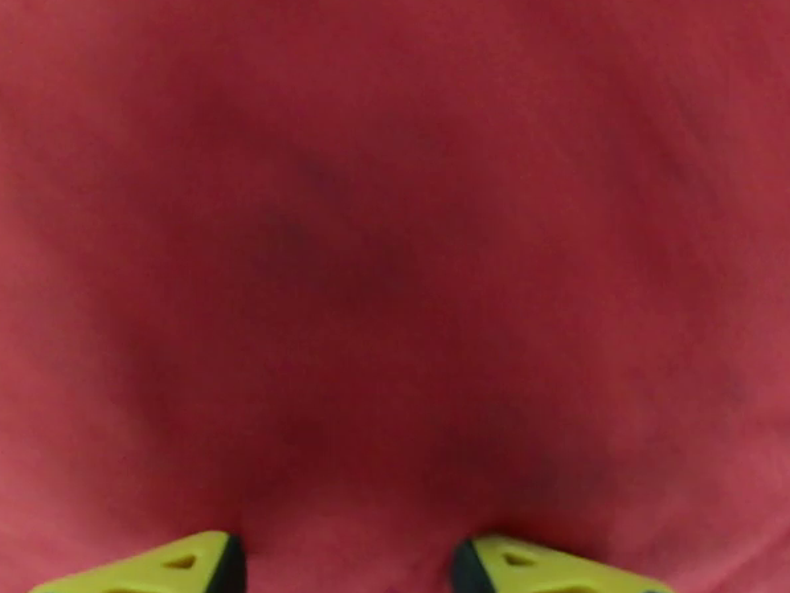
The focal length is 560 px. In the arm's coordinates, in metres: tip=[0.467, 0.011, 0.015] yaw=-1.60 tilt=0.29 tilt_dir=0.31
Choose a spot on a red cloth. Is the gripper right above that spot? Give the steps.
Red cloth: at (352, 221)
Going straight down, the gripper lands at: (374, 556)
Offset right in the picture ~ -0.003 m
Offset up in the picture ~ 0.058 m
Picture right, in the arm's axes = (cos(yaw), sin(yaw)) = (cos(-1.60), sin(-1.60)) = (-0.029, -1.000)
Picture up, in the arm's axes = (-sin(yaw), cos(yaw)) = (1.000, -0.029)
Move = offset right * picture right + offset up * picture up = -0.003 * (-0.029, -1.000) + 0.058 * (1.000, -0.029) = (0.058, 0.001) m
New position = tip + move = (0.467, 0.011) + (0.058, 0.001) = (0.525, 0.012) m
Length of the move = sqrt(0.058**2 + 0.001**2) = 0.058 m
Lined up (within 0.02 m)? 0.058 >= 0.02, so no
